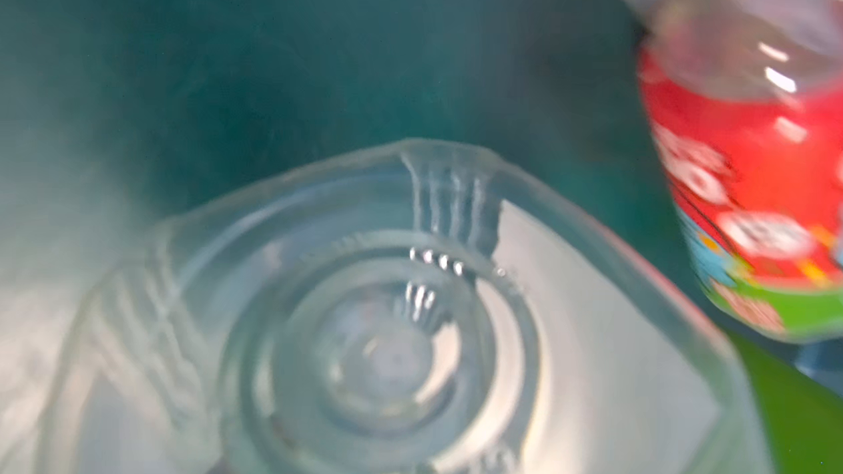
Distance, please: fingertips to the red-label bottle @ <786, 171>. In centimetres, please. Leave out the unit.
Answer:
10.8
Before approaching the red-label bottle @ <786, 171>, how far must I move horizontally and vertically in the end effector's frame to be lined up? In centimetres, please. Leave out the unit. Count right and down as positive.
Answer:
9.2, -4.4
